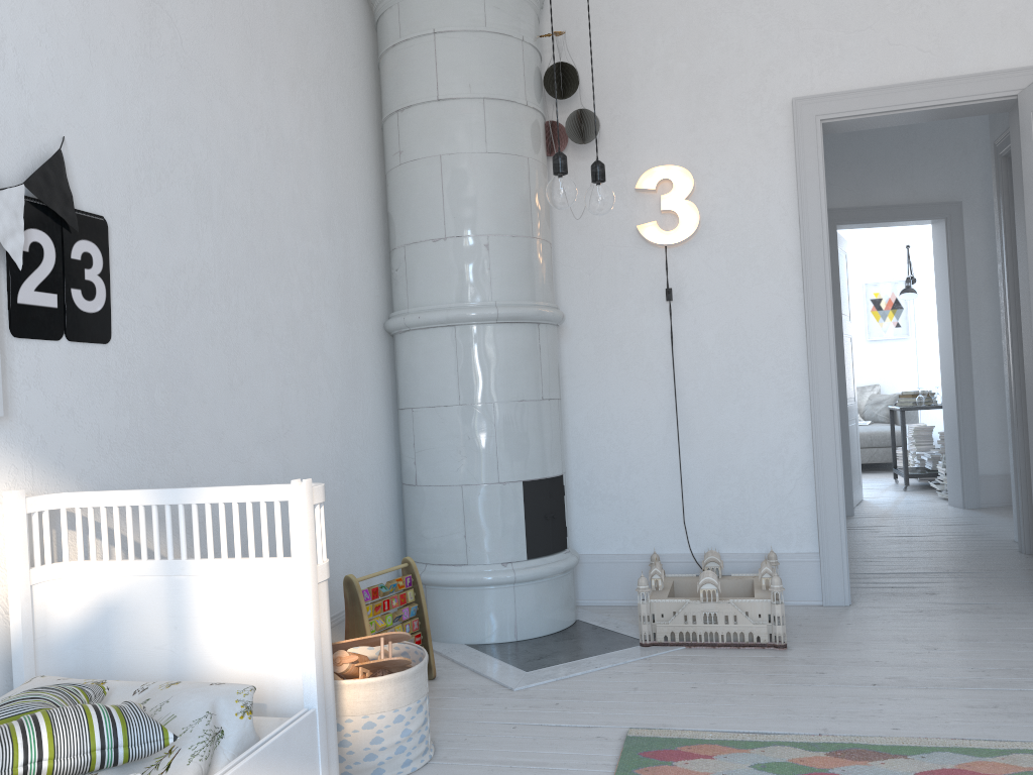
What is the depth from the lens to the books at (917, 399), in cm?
787.4
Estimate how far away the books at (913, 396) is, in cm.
787.3
